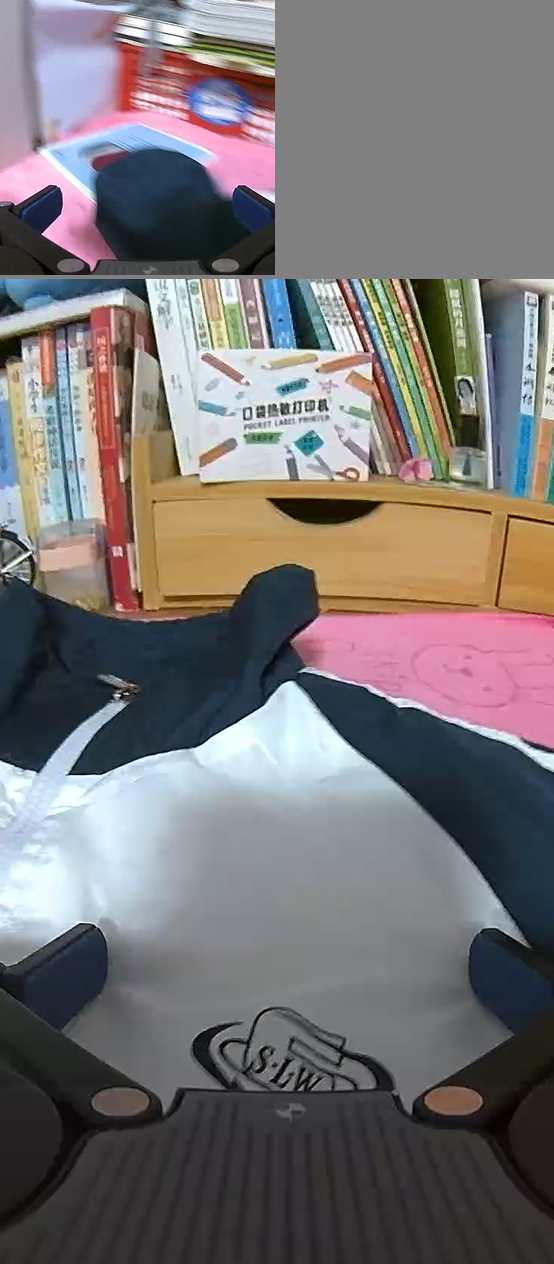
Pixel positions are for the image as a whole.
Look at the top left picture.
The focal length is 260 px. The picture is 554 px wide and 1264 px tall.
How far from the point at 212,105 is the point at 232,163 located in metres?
0.110

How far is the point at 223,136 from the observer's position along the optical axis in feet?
1.345

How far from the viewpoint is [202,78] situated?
1.322 feet

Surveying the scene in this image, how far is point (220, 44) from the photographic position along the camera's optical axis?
1.100 feet

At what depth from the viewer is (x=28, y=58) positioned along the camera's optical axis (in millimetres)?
298

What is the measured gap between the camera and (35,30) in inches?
11.41

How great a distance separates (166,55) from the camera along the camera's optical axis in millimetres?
413

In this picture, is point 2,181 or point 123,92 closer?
point 2,181

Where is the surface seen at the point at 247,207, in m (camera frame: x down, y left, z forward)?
(0.034, -0.052, 0.115)

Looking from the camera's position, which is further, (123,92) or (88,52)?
(123,92)

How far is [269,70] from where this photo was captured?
0.281m

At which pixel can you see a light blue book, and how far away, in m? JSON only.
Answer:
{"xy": [122, 143], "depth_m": 0.382}

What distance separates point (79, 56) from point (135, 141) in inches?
6.01

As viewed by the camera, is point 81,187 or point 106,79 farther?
point 106,79

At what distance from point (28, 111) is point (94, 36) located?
0.162 m

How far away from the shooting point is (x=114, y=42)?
0.436 m

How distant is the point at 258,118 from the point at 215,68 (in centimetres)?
10.2

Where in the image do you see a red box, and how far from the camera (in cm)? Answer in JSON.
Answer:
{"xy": [227, 100], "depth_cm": 39.6}

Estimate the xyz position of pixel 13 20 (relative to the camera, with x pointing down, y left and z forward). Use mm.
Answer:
(-133, 145, 260)
